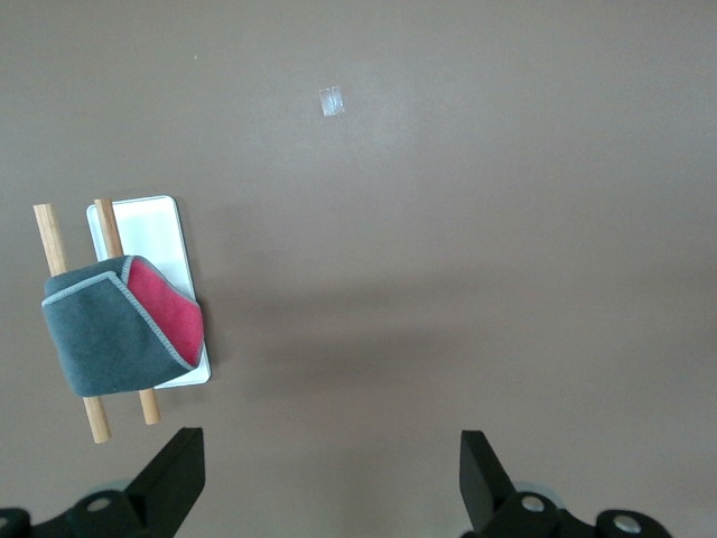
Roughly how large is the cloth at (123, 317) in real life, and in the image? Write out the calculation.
True size ≈ 13.7 cm
Opposite edges: (105, 261), (147, 387)
Apparent size = √((147 - 105)² + (387 - 261)²) = 133 px
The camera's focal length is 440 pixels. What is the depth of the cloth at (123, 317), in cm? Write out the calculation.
Distance from the camera = focal length · true size / apparent size = 440 · 13.7 / 133 = 45.3 cm
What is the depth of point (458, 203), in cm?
53.0
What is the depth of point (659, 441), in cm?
58.7
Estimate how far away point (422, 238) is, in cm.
53.7
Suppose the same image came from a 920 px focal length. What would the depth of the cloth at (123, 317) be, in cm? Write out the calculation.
Distance from the camera = focal length · true size / apparent size = 920 · 13.7 / 133 = 94.8 cm
